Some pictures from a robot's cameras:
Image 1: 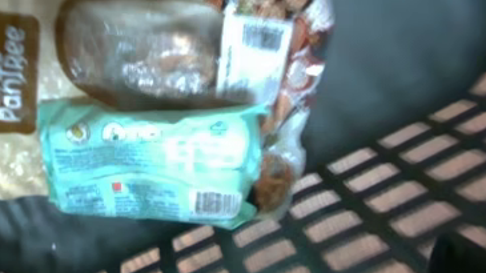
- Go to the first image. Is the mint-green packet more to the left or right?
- Left.
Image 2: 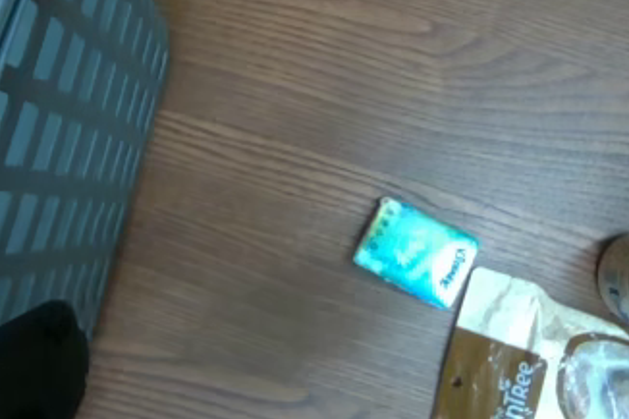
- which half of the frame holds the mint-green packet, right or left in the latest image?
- Right.
